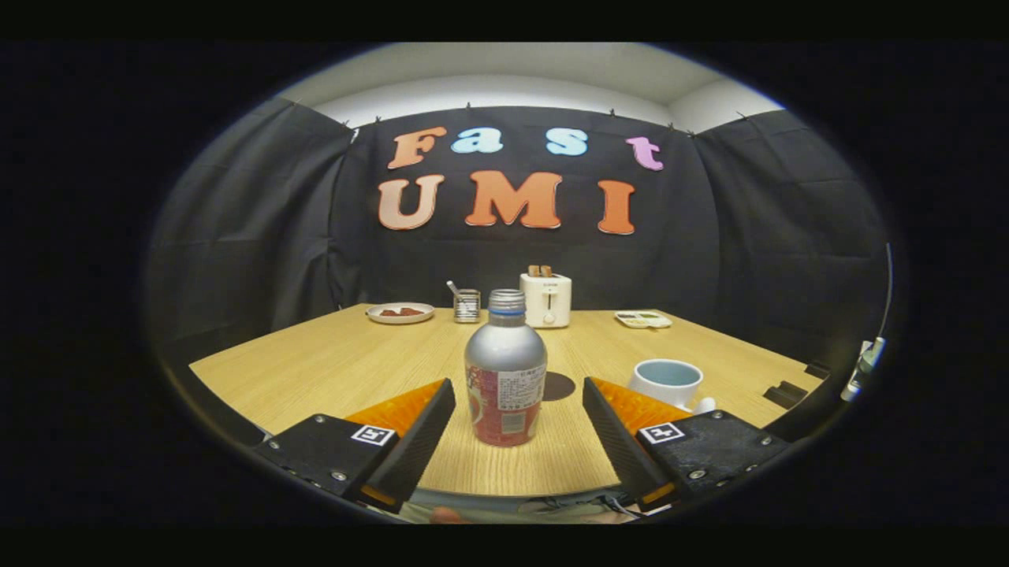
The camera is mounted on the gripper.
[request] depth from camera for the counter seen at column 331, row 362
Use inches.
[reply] 13.9in.
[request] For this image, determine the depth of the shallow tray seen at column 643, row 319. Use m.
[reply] 0.687m.
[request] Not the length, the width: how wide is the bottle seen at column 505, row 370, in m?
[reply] 0.062m.
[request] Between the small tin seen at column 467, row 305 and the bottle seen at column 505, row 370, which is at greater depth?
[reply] The small tin.
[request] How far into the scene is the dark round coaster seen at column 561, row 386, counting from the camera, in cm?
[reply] 33.9cm.
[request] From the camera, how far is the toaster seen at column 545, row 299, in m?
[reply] 0.629m.
